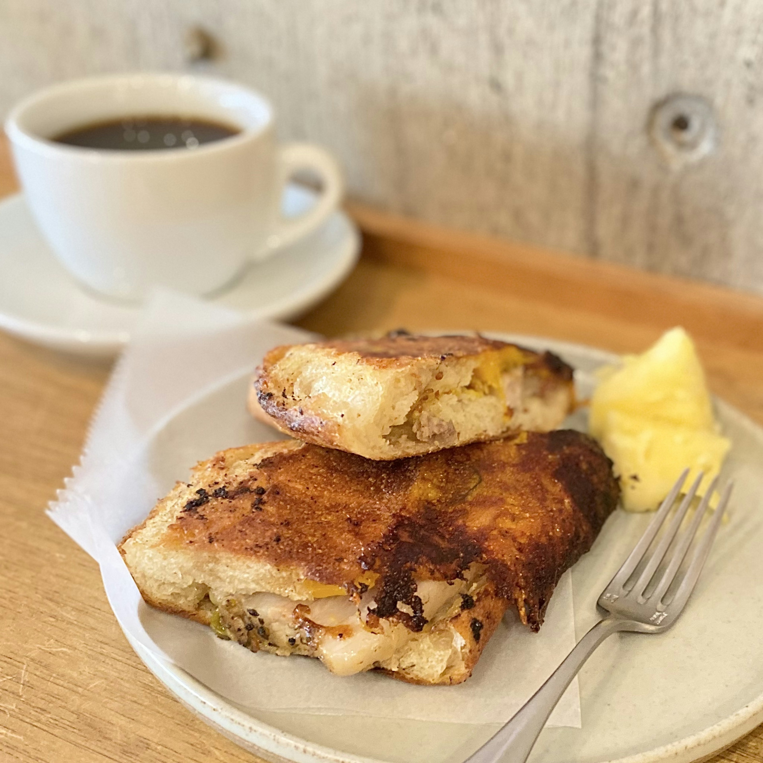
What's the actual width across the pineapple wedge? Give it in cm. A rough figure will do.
4 cm
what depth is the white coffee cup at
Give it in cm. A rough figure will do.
41 cm
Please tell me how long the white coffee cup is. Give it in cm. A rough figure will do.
11 cm
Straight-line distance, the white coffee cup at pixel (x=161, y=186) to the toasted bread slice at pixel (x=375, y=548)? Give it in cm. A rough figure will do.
17 cm
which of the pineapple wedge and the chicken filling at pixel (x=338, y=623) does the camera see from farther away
the pineapple wedge
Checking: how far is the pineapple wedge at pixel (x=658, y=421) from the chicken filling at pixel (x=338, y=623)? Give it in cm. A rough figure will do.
12 cm
